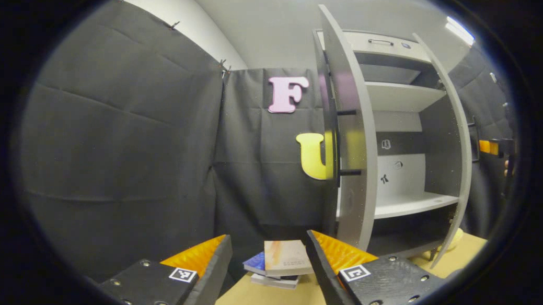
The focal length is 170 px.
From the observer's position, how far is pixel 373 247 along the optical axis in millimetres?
464

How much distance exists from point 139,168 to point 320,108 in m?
1.069

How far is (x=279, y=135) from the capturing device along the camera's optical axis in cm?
101.4

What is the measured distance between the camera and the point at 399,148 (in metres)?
0.618

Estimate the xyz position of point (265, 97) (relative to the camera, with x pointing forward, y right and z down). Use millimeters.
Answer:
(1093, -37, -426)

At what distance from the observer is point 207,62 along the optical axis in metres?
0.958

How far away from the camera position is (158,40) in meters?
0.523

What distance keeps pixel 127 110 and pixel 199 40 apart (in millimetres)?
1459

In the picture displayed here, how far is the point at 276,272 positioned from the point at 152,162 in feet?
2.376

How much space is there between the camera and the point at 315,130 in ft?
3.259

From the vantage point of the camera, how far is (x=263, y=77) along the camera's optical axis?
113.2 cm

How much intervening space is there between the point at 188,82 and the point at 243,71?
1.647 ft

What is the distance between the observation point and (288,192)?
927 millimetres

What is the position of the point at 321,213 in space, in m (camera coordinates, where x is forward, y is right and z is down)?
(0.876, 0.289, 0.401)

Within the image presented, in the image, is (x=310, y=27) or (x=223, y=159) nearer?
(x=223, y=159)

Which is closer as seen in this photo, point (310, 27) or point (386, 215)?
point (386, 215)

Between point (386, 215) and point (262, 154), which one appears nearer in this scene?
point (386, 215)
